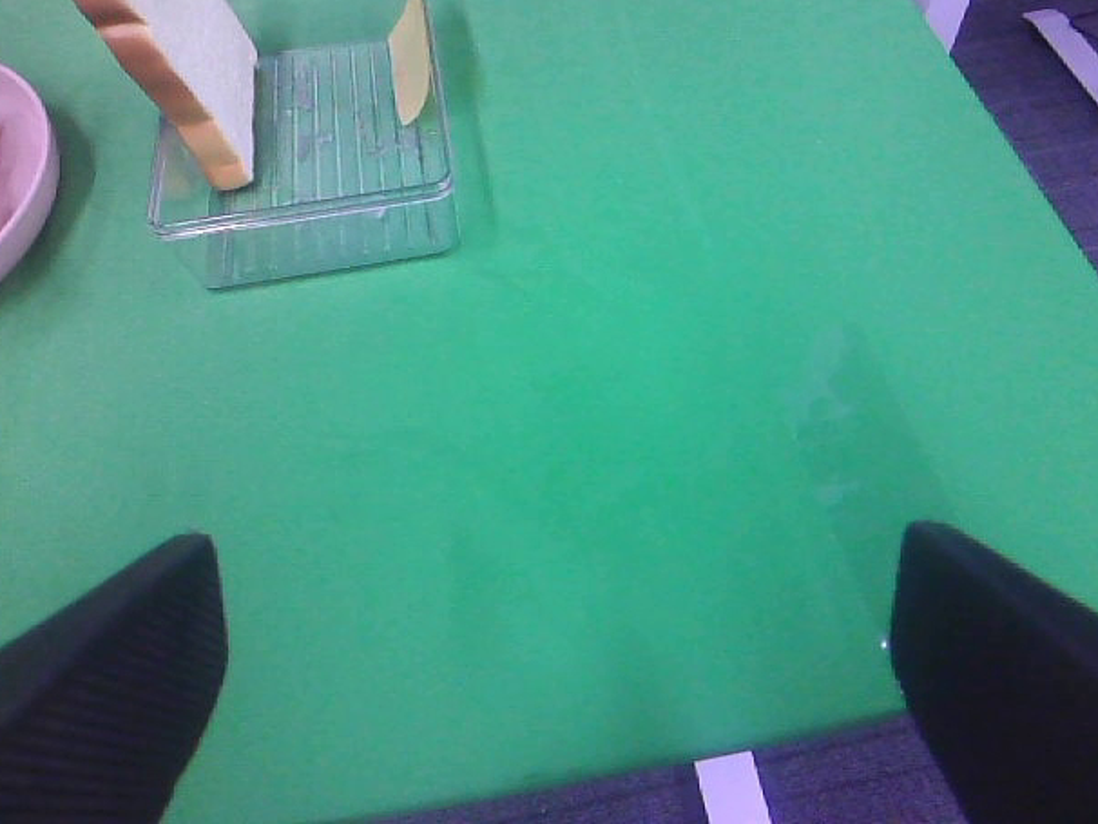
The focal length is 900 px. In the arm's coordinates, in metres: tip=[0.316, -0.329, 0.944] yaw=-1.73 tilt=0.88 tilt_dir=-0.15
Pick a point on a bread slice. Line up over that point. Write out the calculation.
Bread slice: at (160, 9)
Going straight down, the gripper lands at: (548, 759)
Offset right in the picture ≈ -0.165 m
Offset up in the picture ≈ 0.295 m
Picture right, in the arm's axes = (cos(yaw), sin(yaw)) = (cos(-1.73), sin(-1.73)) = (-0.159, -0.987)
Picture up, in the arm's axes = (-sin(yaw), cos(yaw)) = (0.987, -0.159)
Move = offset right * picture right + offset up * picture up = -0.165 * (-0.159, -0.987) + 0.295 * (0.987, -0.159) = (0.317, 0.116) m
Goal = tip + move = (0.316, -0.329) + (0.317, 0.116) = (0.633, -0.213) m
Length of the move = sqrt(0.317^2 + 0.116^2) = 0.338 m
Lined up to begin with (within 0.02 m)? 0.338 >= 0.02, so no
